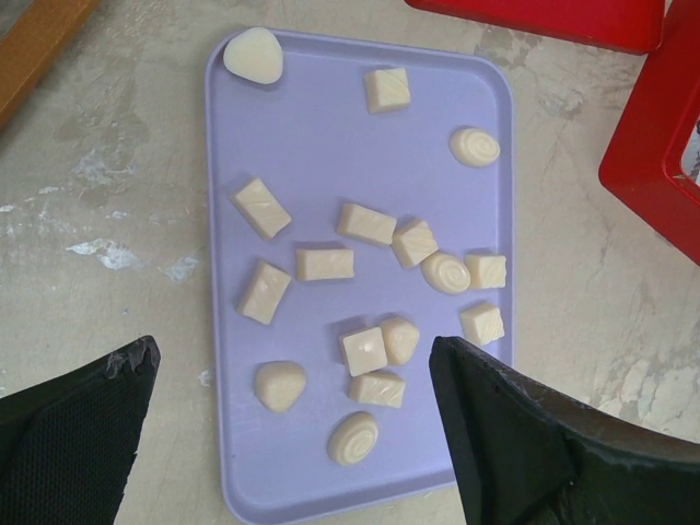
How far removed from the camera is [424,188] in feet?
1.096

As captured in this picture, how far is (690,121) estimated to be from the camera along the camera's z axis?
1.162ft

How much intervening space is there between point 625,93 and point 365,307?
0.982 ft

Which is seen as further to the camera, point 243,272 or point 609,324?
point 609,324

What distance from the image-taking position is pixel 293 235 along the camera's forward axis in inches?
11.75

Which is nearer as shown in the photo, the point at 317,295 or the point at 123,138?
the point at 123,138

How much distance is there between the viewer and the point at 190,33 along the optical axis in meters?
0.271

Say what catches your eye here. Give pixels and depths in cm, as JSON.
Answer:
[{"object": "lilac tray", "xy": [317, 153], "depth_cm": 30.2}, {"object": "chocolate", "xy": [325, 263], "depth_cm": 29.4}]

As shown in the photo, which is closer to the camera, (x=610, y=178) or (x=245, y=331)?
(x=245, y=331)

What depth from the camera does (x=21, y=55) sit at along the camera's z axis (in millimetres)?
220

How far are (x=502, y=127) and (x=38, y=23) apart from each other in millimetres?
298

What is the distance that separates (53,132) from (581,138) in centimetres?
38.2

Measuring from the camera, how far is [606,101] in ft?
1.324

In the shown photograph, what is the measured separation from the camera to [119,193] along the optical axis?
0.260 metres

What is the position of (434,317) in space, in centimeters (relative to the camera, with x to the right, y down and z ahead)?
(6.1, 4.0, 34.2)

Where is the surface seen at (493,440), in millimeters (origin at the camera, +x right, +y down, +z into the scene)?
(35, 44, 117)

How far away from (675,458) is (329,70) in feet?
0.945

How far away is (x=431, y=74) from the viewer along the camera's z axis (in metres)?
0.332
